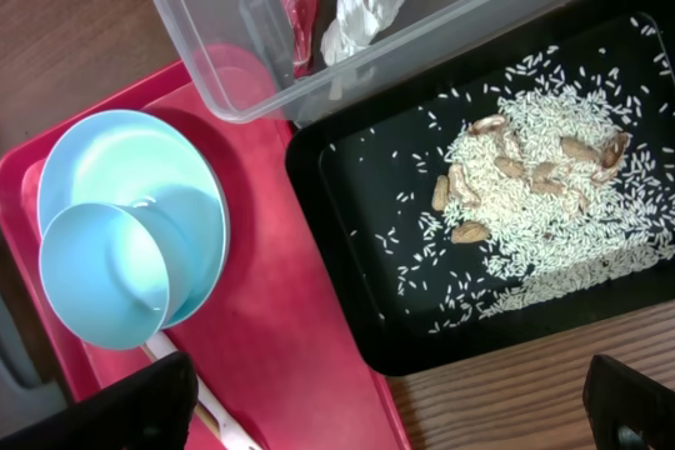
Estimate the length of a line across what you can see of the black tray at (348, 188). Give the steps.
Physical size ≈ 18.9 cm
Edges: (485, 44), (580, 324)
Size in pixels = √((580 − 485)² + (324 − 44)²) = 296 px
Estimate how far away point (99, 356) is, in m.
0.385
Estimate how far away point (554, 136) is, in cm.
27.6
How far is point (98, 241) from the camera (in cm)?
34.9
